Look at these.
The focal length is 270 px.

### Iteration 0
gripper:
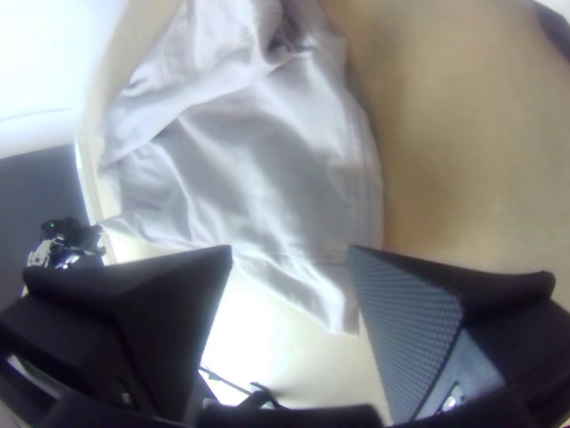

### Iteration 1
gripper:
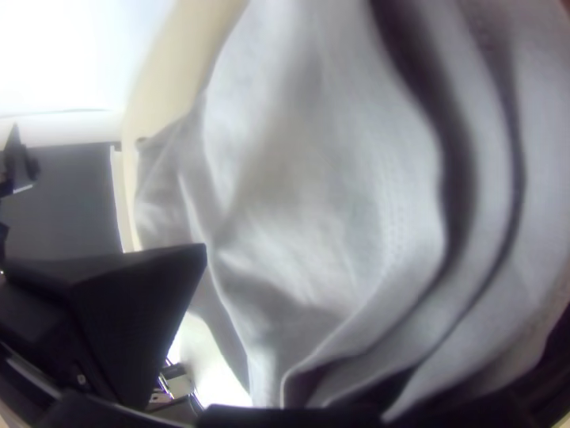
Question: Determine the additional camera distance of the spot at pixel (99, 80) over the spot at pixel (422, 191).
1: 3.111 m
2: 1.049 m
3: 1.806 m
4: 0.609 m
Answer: 4

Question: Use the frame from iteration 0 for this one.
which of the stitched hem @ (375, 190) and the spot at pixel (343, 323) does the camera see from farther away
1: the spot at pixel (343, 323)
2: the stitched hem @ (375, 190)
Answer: 1

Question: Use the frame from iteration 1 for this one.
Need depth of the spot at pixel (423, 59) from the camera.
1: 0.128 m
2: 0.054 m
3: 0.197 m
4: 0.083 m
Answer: 4

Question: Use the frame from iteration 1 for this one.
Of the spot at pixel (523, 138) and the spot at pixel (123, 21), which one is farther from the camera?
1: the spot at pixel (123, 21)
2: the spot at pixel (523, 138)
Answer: 1

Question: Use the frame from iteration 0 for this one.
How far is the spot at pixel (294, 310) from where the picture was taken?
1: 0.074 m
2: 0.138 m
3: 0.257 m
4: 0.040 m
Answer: 3

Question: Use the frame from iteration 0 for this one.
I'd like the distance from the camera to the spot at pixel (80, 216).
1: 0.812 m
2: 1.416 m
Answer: 2

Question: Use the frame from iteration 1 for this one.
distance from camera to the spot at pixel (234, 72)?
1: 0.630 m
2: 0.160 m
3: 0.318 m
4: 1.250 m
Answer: 2

